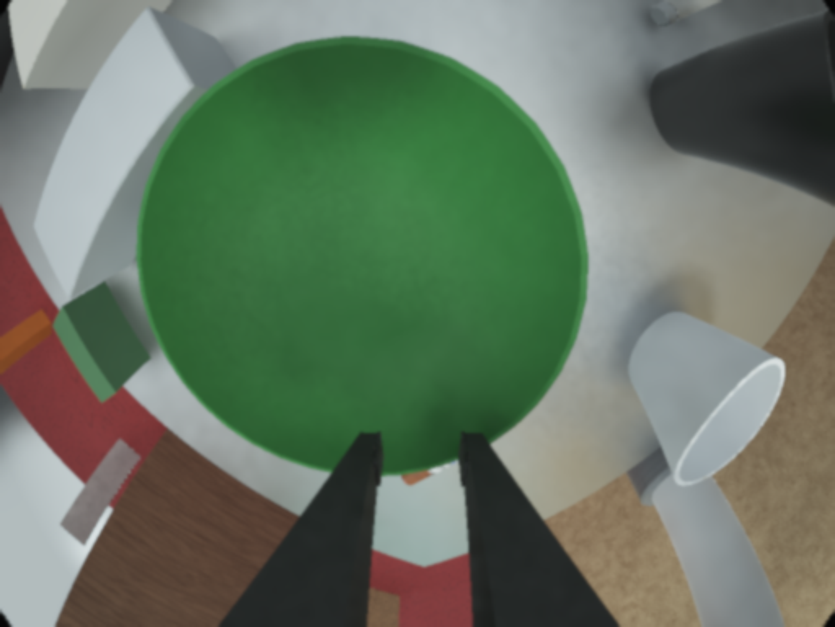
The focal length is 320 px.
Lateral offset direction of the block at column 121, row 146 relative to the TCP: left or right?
left
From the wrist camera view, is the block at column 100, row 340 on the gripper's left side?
yes
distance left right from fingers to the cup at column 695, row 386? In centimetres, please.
12.9 cm to the right
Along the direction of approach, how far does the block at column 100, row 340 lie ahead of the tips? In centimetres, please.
~2.3 cm
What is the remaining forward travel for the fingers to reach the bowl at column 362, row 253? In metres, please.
~0.051 m
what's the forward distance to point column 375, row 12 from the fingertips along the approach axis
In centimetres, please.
~5.8 cm
